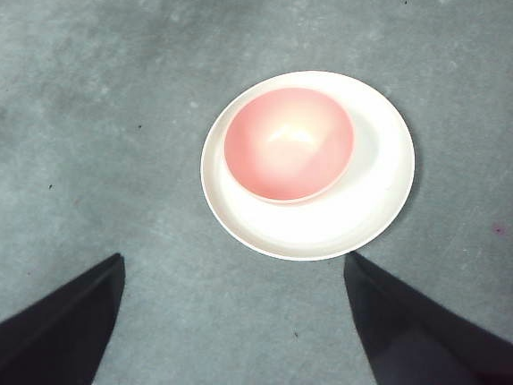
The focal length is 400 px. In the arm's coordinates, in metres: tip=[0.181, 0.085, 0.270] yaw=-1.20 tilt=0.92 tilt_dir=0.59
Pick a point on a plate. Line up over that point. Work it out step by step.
Plate: at (361, 214)
Spot straight below the gripper: (314, 352)
Error right in the picture ~ 0.055 m
Error up in the picture ~ 0.114 m
Picture right, in the arm's axes = (cos(yaw), sin(yaw)) = (cos(-1.20), sin(-1.20)) = (0.362, -0.932)
Picture up, in the arm's axes = (-sin(yaw), cos(yaw)) = (0.932, 0.362)
Move = error right * picture right + error up * picture up = 0.055 * (0.362, -0.932) + 0.114 * (0.932, 0.362) = (0.126, -0.010) m
New position = tip + move = (0.181, 0.085) + (0.126, -0.010) = (0.307, 0.075) m
Distance to move = sqrt(0.126**2 + (-0.010)**2) = 0.126 m
Lined up before the move (within 0.02 m)? 0.126 >= 0.02, so no
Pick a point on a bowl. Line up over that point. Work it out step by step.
Bowl: at (290, 144)
Spot straight below the gripper: (314, 352)
Error right in the picture ~ -0.006 m
Error up in the picture ~ 0.200 m
Picture right, in the arm's axes = (cos(yaw), sin(yaw)) = (cos(-1.20), sin(-1.20)) = (0.362, -0.932)
Picture up, in the arm's axes = (-sin(yaw), cos(yaw)) = (0.932, 0.362)
Move = error right * picture right + error up * picture up = -0.006 * (0.362, -0.932) + 0.200 * (0.932, 0.362) = (0.184, 0.078) m
New position = tip + move = (0.181, 0.085) + (0.184, 0.078) = (0.365, 0.163) m
Distance to move = sqrt(0.184**2 + 0.078**2) = 0.200 m
Lined up before the move (within 0.02 m)? 0.200 >= 0.02, so no
